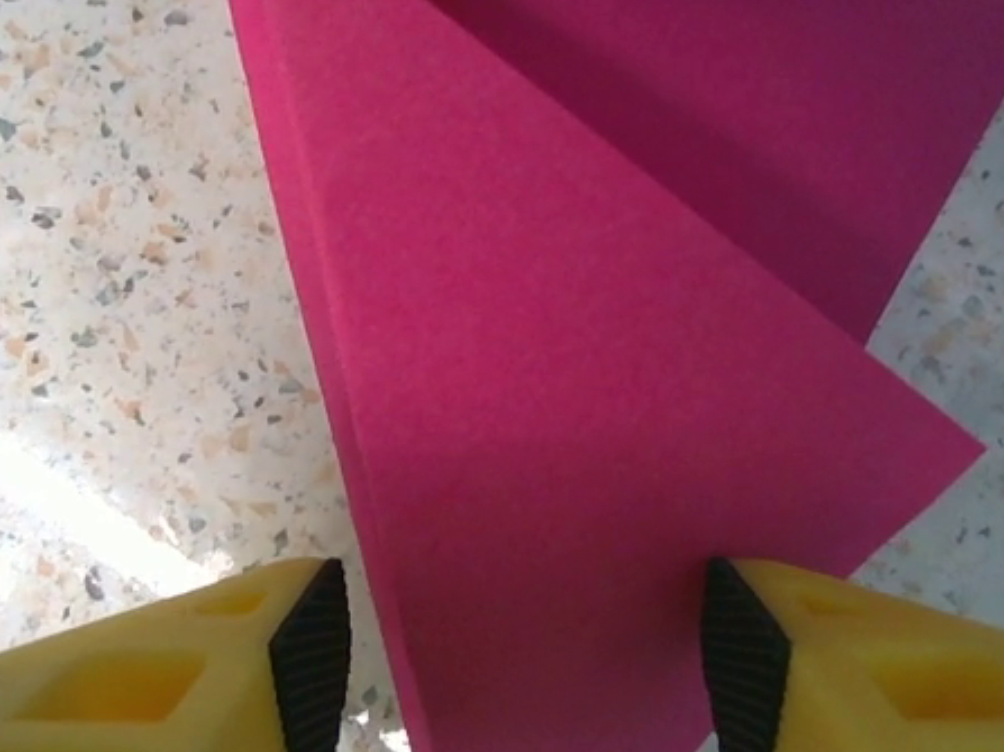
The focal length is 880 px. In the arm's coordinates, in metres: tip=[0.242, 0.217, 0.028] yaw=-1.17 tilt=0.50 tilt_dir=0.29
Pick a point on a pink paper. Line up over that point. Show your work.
Pink paper: pixel (582, 398)
Going straight down, the gripper lands at: (522, 584)
Gap right in the picture: about 0.007 m
Gap up in the picture: about 0.021 m
Picture right, in the arm's axes = (cos(yaw), sin(yaw)) = (cos(-1.17), sin(-1.17)) = (0.390, -0.921)
Picture up, in the arm's axes = (-sin(yaw), cos(yaw)) = (0.921, 0.390)
Move = gap right * picture right + gap up * picture up = 0.007 * (0.390, -0.921) + 0.021 * (0.921, 0.390) = (0.022, 0.002) m
Target = tip + move = (0.242, 0.217) + (0.022, 0.002) = (0.264, 0.219) m
Length of the move = sqrt(0.022^2 + 0.002^2) = 0.022 m
Lined up before the move (within 0.02 m)? 0.022 >= 0.02, so no
